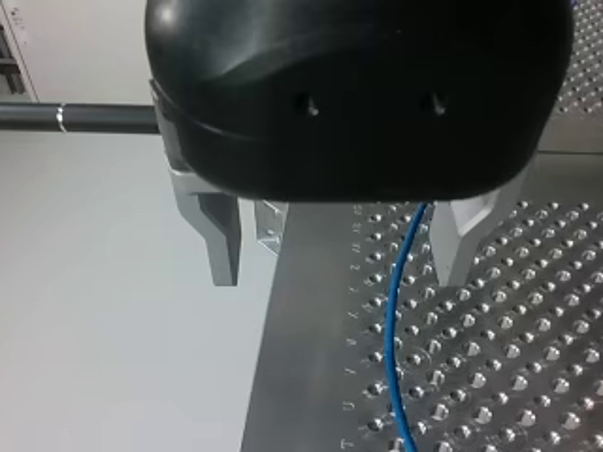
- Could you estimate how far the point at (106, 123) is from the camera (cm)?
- Roughly 58.8 cm.
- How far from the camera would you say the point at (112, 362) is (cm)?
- Close to 113.3 cm.
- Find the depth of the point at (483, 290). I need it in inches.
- Roughly 13.2 in from the viewpoint.
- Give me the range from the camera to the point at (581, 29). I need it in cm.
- It's about 64.0 cm away.
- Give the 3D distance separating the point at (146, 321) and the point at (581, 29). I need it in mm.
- approx 960 mm
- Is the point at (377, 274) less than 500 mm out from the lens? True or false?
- true
